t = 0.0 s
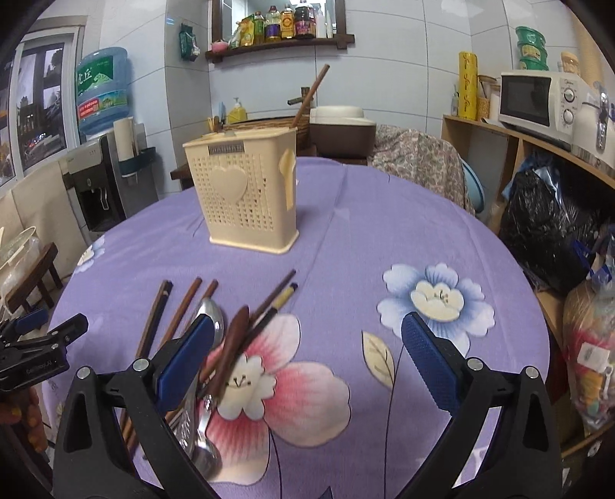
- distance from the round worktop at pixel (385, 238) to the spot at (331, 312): 15.7 cm
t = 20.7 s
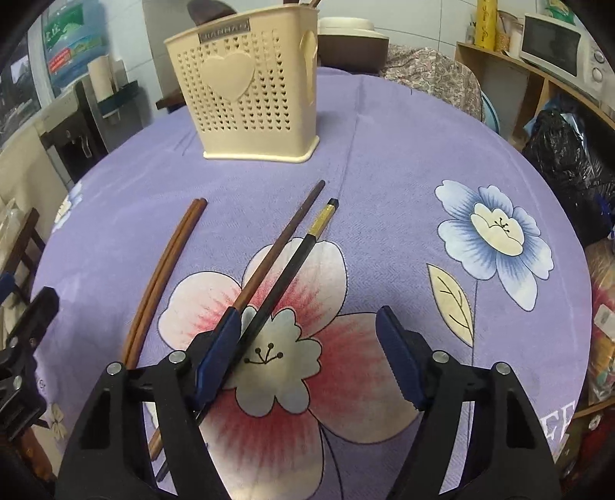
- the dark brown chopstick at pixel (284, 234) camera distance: 16.6 cm
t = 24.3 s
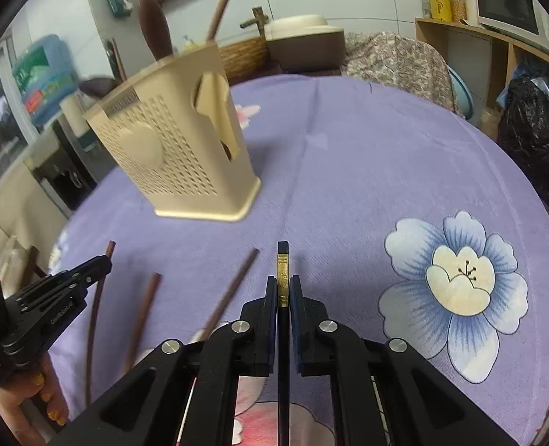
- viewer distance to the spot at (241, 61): 58.8 cm
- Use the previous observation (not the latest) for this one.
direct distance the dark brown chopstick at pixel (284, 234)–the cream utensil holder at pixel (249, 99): 13.1 cm
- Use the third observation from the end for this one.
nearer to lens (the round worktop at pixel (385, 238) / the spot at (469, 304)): the spot at (469, 304)
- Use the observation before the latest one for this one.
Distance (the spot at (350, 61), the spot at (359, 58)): 3.0 cm
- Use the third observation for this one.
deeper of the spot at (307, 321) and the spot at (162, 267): the spot at (162, 267)
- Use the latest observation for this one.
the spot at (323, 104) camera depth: 33.6 cm
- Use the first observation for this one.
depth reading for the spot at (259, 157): 23.9 cm
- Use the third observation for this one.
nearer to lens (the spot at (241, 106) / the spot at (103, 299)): the spot at (103, 299)
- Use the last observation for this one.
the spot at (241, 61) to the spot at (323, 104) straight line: 45.1 cm
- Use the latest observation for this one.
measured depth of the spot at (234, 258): 18.7 cm
